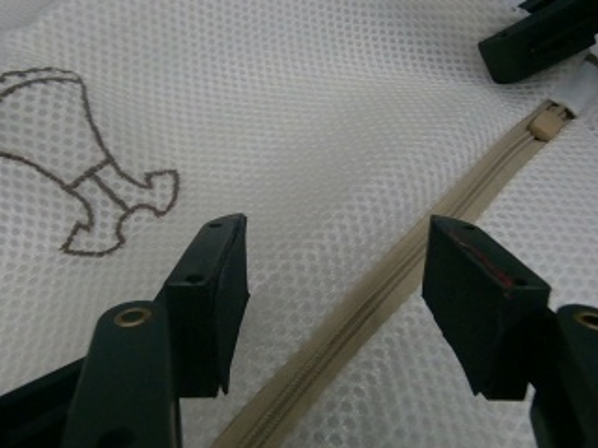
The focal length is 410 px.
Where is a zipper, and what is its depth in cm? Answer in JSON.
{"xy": [262, 424], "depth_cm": 9.3}
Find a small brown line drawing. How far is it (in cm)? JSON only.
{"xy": [120, 195], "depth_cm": 15.0}
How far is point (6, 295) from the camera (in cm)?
13.1
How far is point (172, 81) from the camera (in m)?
0.18
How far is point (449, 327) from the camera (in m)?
0.09
